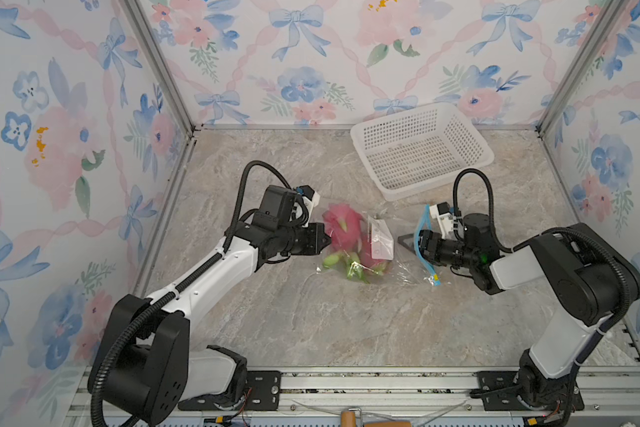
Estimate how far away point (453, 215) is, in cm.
88.6
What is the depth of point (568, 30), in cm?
99.4
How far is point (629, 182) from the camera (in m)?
0.897
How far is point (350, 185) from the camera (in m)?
1.083
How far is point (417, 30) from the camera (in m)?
1.005
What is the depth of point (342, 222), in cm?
87.7
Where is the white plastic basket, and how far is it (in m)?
(414, 152), 1.156 m
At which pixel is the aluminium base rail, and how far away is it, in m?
(435, 405), 0.743 m
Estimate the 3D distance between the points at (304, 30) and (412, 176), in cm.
51.1
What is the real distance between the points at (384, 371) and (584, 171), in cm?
78.5
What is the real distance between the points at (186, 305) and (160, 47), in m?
0.819
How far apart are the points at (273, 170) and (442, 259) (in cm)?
43.0
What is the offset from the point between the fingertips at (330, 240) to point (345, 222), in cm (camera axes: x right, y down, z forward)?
3.6, -3.7, 3.0
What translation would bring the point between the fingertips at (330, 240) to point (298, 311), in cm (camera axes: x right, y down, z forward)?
-7.3, 16.4, 0.2
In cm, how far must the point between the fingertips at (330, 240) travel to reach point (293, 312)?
18.7
